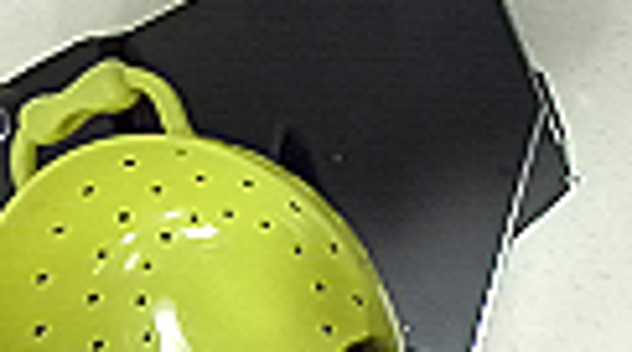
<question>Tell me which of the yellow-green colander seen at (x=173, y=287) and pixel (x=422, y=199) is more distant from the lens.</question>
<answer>pixel (x=422, y=199)</answer>
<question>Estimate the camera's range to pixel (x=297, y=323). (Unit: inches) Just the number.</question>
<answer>6.1</answer>
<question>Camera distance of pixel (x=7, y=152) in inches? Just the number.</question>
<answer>22.6</answer>
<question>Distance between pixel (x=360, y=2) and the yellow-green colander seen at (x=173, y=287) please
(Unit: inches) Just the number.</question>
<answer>13.3</answer>
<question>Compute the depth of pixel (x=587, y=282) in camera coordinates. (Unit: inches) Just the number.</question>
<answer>25.2</answer>
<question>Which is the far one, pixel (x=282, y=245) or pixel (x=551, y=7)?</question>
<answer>pixel (x=551, y=7)</answer>
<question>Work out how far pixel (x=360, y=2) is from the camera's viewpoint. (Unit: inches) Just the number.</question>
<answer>16.5</answer>
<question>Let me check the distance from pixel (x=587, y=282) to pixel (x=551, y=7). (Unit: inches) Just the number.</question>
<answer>14.7</answer>
